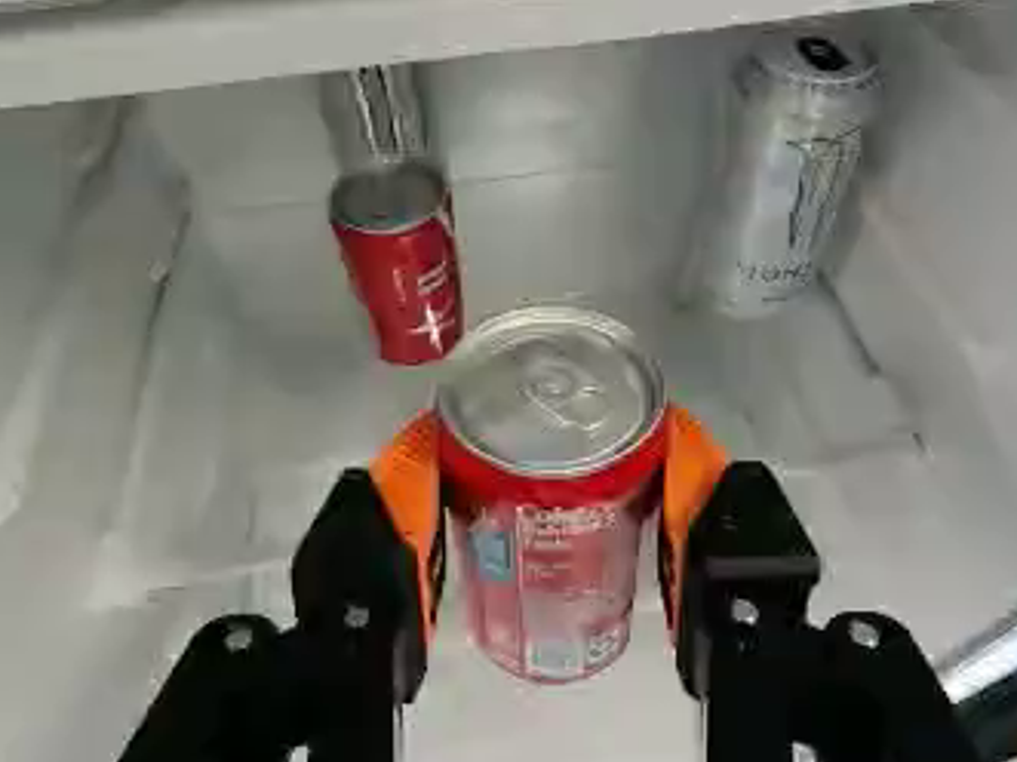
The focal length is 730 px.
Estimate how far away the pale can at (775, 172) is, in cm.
33.7
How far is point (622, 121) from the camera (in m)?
0.49
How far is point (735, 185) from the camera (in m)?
0.36
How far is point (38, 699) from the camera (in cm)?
27.2
